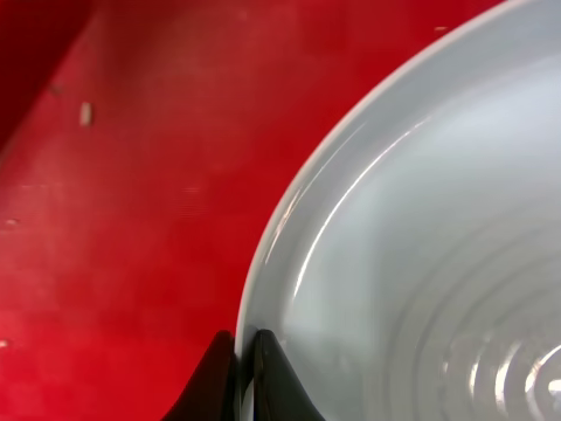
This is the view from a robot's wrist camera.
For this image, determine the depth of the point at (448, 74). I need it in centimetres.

8.9 cm

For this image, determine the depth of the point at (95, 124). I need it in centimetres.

9.5 cm

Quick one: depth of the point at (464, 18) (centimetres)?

8.8 cm

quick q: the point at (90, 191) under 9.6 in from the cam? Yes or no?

Yes

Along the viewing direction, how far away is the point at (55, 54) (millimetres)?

91 mm

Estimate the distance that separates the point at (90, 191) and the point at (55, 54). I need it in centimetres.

3.6 cm

